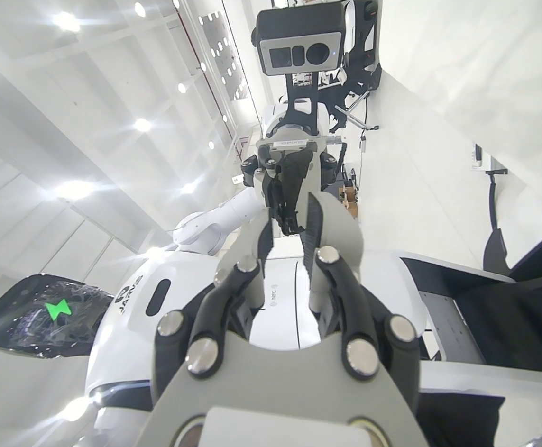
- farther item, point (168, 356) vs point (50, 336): point (50, 336)
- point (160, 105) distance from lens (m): 4.76
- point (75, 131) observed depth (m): 3.55
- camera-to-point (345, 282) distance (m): 0.08
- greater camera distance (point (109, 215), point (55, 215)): point (109, 215)
